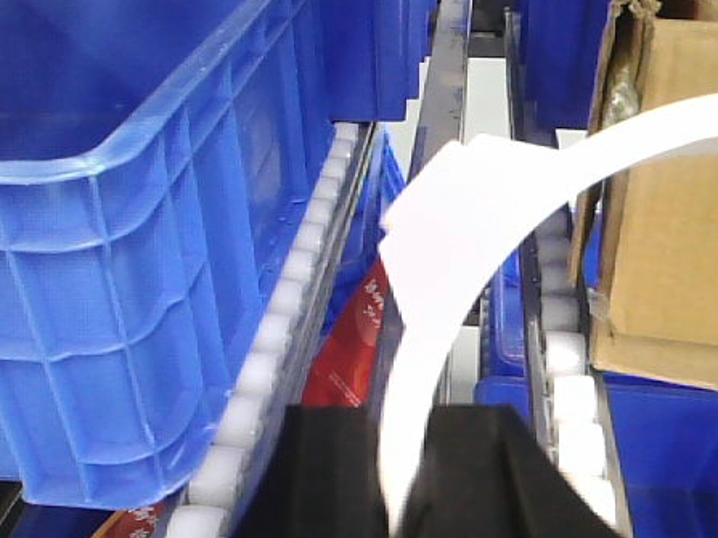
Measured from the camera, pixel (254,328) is eighteen inches away.
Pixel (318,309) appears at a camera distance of twenty-one inches.
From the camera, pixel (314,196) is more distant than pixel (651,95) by ten inches.
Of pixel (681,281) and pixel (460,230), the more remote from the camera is pixel (681,281).
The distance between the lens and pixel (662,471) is forty inches.
